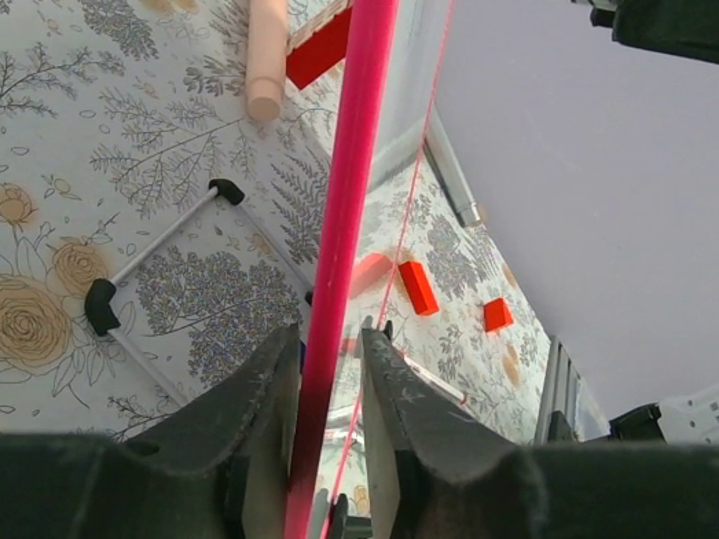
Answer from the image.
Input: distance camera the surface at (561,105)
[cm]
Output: It's 82.9 cm away.
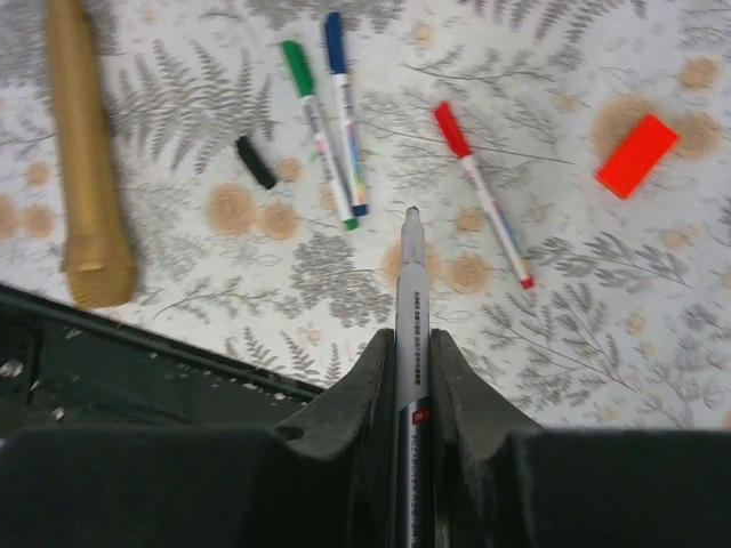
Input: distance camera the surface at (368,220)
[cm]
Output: It's 36.4 cm away.
